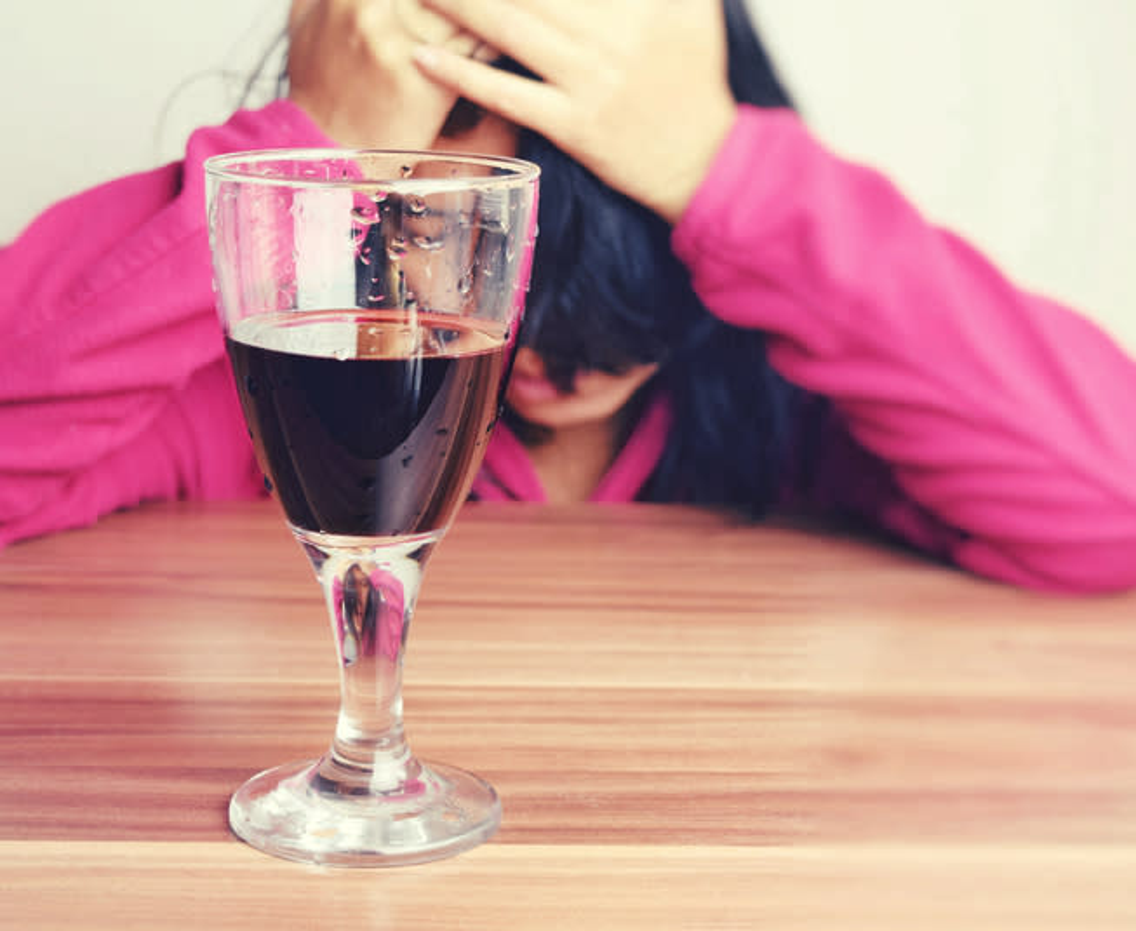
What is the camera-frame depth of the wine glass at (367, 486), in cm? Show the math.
Edge pixels: (371, 153), (371, 864)
Real size across the line of sight ≈ 23.2 cm
Size in pixels = 864 - 153 = 711 px
Focal length ≈ 1310 px
Depth = focal length * real size / size in pixels = 1310 * 23.2 / 711 = 42.7 cm
